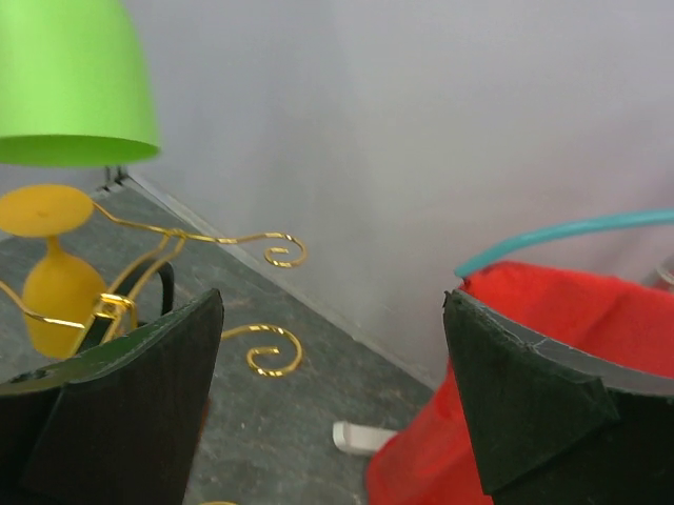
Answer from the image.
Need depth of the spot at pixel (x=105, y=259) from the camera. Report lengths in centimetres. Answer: Depth: 64.4 centimetres.
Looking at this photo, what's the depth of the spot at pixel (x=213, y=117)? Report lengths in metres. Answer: I'd estimate 0.629 metres.
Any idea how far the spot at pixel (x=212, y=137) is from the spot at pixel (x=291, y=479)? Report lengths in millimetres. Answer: That's roughly 502 millimetres.
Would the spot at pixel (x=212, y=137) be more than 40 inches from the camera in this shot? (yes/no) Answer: no
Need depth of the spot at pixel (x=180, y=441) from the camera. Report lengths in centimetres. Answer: Estimated at 10.8 centimetres.
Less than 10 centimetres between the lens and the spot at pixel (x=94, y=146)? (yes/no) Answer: no
